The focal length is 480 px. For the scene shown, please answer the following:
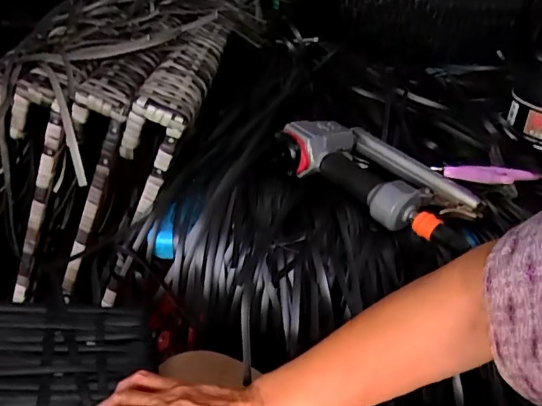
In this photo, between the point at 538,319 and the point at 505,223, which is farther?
the point at 505,223

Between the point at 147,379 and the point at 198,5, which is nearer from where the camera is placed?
the point at 147,379

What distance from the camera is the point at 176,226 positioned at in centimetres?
60.6

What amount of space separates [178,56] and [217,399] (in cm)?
44.9

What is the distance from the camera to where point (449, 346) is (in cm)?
38.1

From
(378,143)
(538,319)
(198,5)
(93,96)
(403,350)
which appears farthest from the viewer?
(198,5)

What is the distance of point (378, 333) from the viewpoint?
38.9cm

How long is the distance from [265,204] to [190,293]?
5.51 inches

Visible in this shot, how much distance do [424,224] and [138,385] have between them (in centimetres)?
32.9

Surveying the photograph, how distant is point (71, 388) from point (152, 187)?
26.2cm

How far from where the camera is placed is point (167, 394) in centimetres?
39.0

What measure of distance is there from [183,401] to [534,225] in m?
0.287

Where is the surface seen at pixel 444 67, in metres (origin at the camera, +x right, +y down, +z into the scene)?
(0.344, -0.268, 0.957)

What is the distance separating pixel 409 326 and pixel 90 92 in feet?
1.437

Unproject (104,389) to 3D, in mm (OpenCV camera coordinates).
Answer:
(-152, 170, 443)

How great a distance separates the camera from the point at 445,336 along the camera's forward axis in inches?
14.95

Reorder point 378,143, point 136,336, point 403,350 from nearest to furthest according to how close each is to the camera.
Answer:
point 403,350 → point 136,336 → point 378,143

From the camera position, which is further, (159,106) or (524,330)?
(159,106)

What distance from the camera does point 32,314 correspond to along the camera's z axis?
47.8cm

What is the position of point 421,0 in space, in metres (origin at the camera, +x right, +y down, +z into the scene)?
(0.322, -0.434, 1.035)

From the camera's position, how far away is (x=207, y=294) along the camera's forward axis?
583mm

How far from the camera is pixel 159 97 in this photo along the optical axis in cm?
56.5

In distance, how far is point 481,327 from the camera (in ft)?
1.238
